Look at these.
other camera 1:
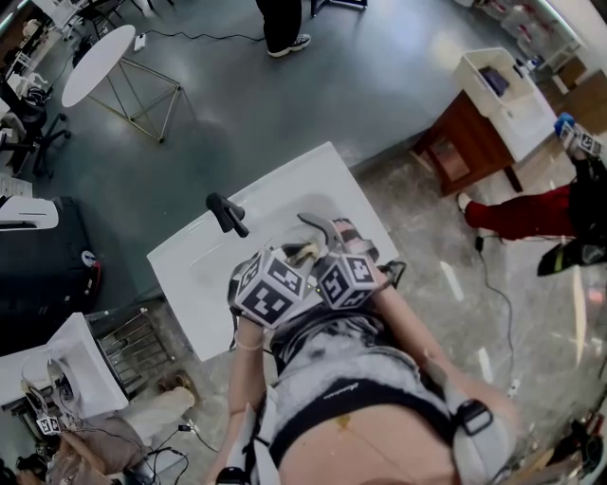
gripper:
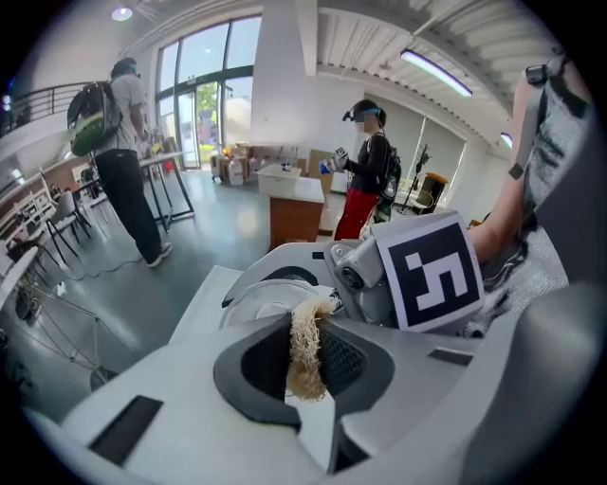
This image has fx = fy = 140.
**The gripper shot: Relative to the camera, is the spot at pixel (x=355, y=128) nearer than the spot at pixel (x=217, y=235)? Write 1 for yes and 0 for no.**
0

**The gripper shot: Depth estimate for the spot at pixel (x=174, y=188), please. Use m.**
2.24 m

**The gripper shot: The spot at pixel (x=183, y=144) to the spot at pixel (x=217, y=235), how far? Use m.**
4.30 m

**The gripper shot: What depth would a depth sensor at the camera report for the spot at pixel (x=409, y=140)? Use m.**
2.75 m

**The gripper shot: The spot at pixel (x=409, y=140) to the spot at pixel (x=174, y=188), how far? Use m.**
5.60 m

